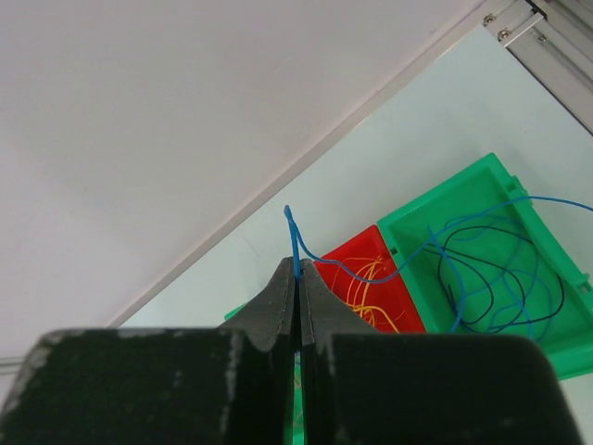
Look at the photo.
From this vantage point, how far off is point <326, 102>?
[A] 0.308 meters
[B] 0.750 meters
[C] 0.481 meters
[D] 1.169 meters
C
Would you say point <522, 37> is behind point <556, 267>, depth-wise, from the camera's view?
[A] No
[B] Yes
B
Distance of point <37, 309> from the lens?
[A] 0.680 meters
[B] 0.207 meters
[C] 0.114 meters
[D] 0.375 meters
A
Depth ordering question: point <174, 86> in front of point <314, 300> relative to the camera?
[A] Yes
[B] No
B
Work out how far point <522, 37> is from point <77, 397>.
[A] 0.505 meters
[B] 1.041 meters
A
